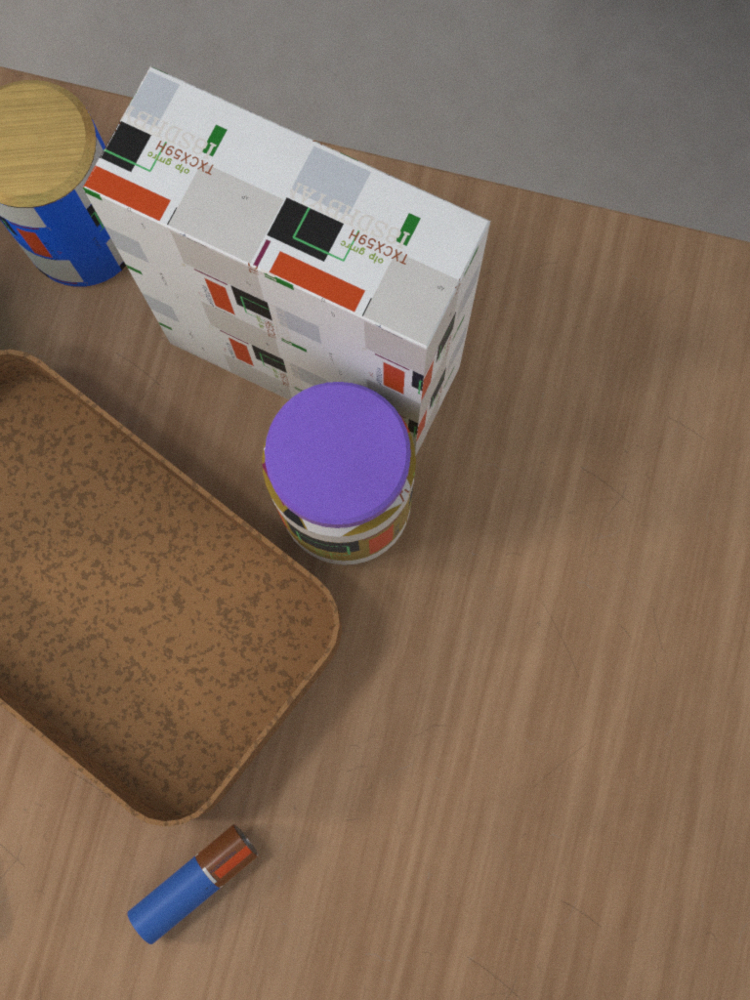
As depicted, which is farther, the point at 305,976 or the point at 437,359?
the point at 305,976

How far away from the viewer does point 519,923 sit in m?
0.67

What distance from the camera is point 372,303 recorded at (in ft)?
1.64

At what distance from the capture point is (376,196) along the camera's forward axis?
1.669ft

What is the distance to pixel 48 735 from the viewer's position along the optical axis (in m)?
0.64

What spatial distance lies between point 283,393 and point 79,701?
7.88 inches

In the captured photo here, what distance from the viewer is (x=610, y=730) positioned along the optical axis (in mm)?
683

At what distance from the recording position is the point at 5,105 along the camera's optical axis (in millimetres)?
616

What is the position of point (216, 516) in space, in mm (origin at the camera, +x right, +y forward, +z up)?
(-87, 699, -9)

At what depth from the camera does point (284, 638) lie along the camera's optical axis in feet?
2.26

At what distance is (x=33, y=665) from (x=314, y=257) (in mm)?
305

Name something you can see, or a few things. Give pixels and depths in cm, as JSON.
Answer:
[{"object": "battery", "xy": [191, 884], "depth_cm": 65.0}, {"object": "jar", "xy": [341, 472], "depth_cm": 57.3}]

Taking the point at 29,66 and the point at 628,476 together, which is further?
the point at 29,66

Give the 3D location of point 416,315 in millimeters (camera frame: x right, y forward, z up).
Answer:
(16, 500, 72)

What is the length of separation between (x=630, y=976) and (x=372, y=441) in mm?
316

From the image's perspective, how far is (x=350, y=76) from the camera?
158.2 cm

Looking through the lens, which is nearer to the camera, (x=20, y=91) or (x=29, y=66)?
(x=20, y=91)
